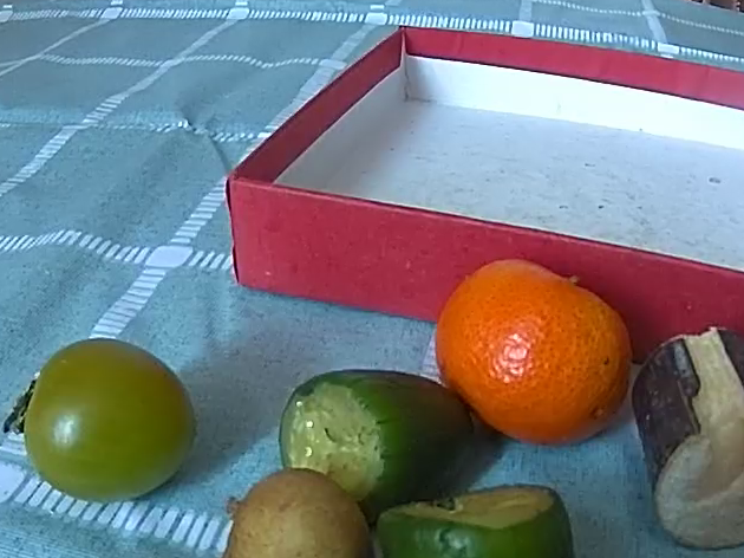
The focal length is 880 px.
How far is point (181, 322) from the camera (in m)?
0.241
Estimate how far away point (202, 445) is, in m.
0.200
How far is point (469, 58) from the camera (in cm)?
36.5
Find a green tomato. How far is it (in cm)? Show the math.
Pixel: (103, 421)
Endpoints: (39, 375), (175, 473)
Apparent size = sqrt((175 - 39)^2 + (473 - 375)^2) = 168 px
Real size ≈ 3.4 cm
Depth = focal length * real size / apparent size = 880 * 3.4 / 168 = 17.8 cm
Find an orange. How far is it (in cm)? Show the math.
Pixel: (529, 346)
Endpoints: (448, 299), (617, 409)
Apparent size = sqrt((617 - 448)^2 + (409 - 299)^2) = 202 px
Real size ≈ 4.3 cm
Depth = focal length * real size / apparent size = 880 * 4.3 / 202 = 18.7 cm
